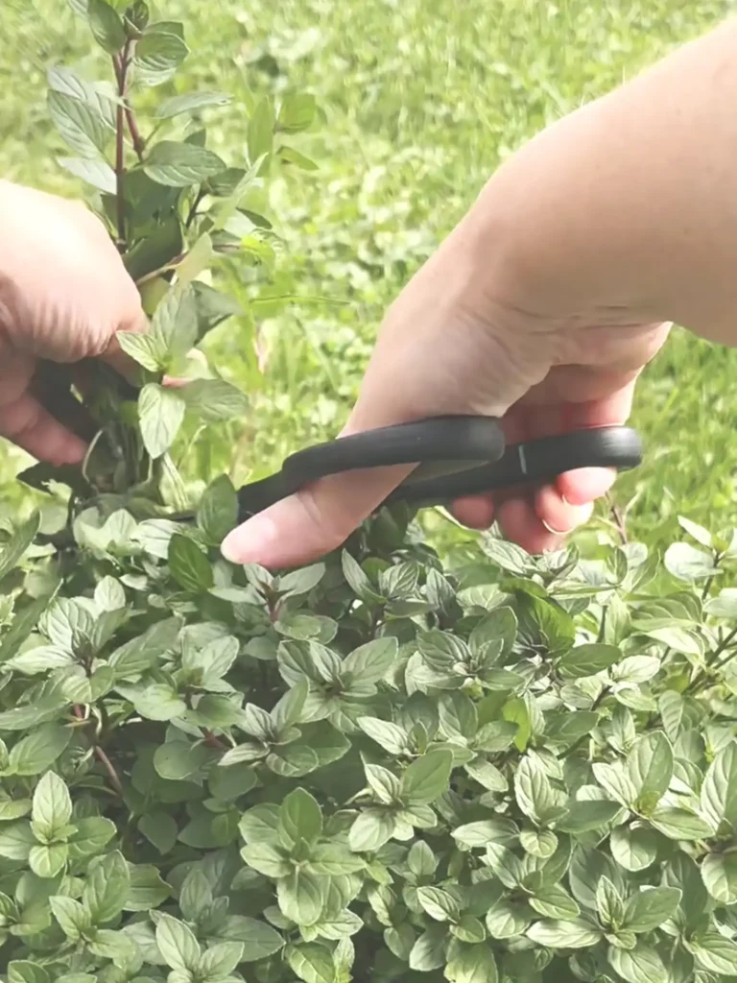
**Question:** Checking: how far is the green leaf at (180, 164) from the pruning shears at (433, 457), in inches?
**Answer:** 4.7 inches.

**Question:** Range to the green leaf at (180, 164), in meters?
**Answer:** 0.449 meters.

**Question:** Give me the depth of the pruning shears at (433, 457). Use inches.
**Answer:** 17.5 inches.

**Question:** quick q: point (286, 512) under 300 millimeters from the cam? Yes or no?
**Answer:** No.

